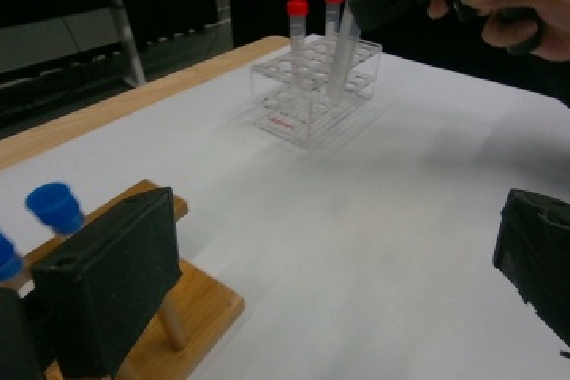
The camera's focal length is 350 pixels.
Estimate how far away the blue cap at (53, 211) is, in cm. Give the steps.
Physical span ≈ 1.4 cm
Endpoints: (43, 221), (71, 196)
Span in pixels = √((71 - 43)² + (221 - 196)²) = 38 px
Depth = focal length · physical span / span in pixels = 350 · 1.4 / 38 = 12.9 cm
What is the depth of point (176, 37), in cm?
234.0
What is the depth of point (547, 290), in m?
0.074
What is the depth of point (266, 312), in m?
0.235
